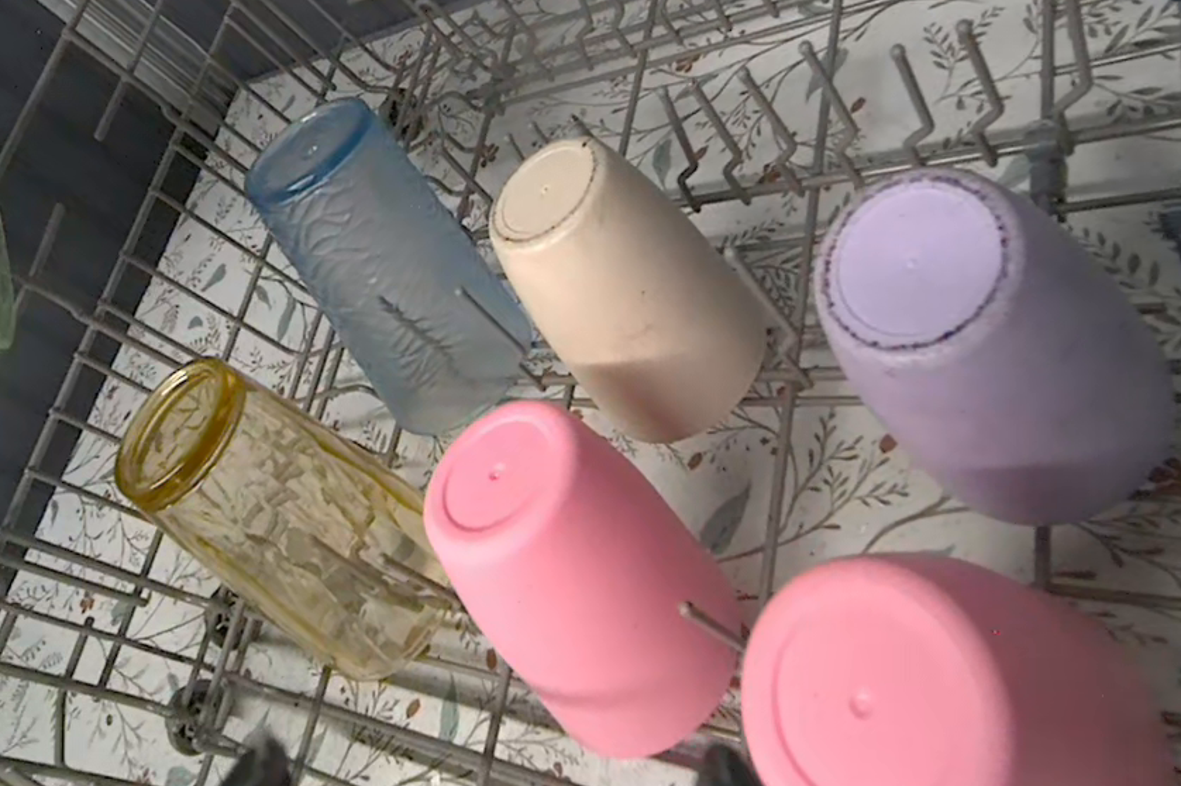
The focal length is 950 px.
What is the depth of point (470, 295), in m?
0.44
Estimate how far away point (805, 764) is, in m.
0.20
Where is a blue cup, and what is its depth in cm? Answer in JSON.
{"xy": [378, 265], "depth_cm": 41.0}
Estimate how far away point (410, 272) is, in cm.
41.8
